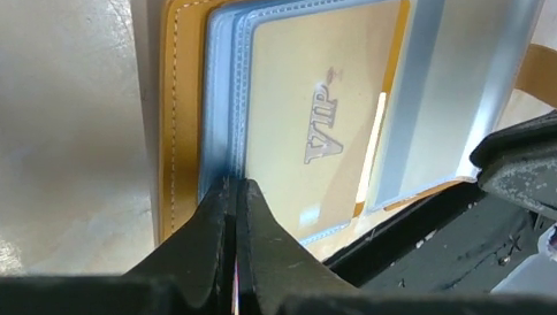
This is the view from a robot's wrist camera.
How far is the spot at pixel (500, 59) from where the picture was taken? Depth: 20.3 centimeters.
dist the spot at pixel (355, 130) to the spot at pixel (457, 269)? Just about 19.8 centimeters.
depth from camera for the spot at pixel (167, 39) It's about 11.6 centimeters away.
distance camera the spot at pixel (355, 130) About 17.0 centimeters from the camera.
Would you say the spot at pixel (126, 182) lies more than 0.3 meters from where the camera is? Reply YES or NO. NO
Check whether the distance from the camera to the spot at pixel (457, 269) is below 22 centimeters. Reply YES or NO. NO
